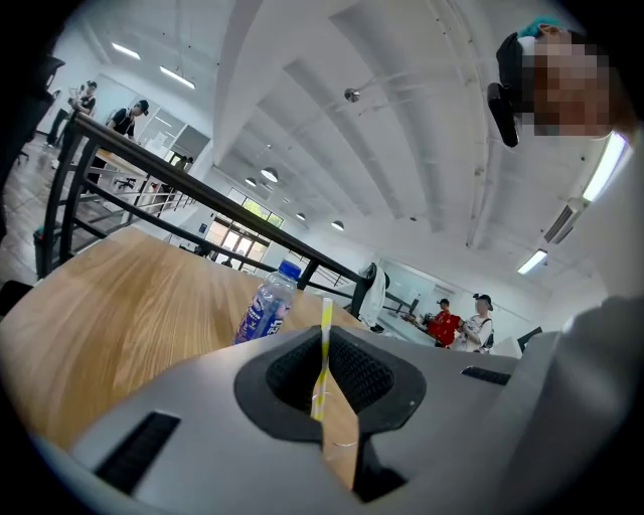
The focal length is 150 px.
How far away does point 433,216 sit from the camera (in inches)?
160.55

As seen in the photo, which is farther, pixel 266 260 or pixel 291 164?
pixel 266 260

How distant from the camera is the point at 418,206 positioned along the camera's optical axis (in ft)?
13.558

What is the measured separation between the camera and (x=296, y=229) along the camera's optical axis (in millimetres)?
7699

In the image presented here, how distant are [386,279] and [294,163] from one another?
5.395m

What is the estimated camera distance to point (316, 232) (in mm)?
7257

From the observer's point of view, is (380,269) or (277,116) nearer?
(380,269)

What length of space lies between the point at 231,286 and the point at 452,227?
5.546 metres

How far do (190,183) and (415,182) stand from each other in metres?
4.389

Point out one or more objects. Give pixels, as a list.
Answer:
- straw [325, 347]

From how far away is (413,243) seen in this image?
4.990m

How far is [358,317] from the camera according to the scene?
3.540ft

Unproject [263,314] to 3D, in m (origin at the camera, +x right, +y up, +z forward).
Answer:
(-0.103, -0.101, 0.239)

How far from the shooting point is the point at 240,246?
6845mm

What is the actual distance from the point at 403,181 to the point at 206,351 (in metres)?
4.675

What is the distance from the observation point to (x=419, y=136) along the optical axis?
212.7cm

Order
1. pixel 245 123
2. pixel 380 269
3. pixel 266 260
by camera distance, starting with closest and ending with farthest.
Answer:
pixel 380 269, pixel 245 123, pixel 266 260

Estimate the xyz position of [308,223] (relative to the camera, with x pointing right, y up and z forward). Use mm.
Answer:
(-778, 1590, 7631)
